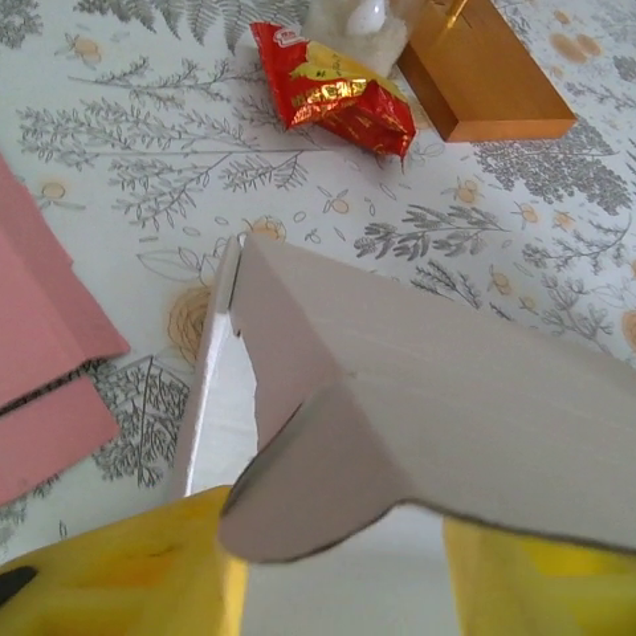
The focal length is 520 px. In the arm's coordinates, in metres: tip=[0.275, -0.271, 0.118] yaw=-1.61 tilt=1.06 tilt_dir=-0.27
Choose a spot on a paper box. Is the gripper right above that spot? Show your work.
Paper box: pixel (5, 321)
Spot straight below the gripper: (231, 570)
Error right in the picture ≈ -0.085 m
Error up in the picture ≈ 0.067 m
Picture right, in the arm's axes = (cos(yaw), sin(yaw)) = (cos(-1.61), sin(-1.61)) = (-0.039, -0.999)
Picture up, in the arm's axes = (-sin(yaw), cos(yaw)) = (0.999, -0.039)
Move = error right × picture right + error up × picture up = -0.085 × (-0.039, -0.999) + 0.067 × (0.999, -0.039) = (0.070, 0.082) m
Target = tip + move = (0.275, -0.271) + (0.070, 0.082) = (0.345, -0.189) m
Length of the move = √(0.070² + 0.082²) = 0.108 m
Lined up (within 0.02 m)? 0.108 ≥ 0.02, so no
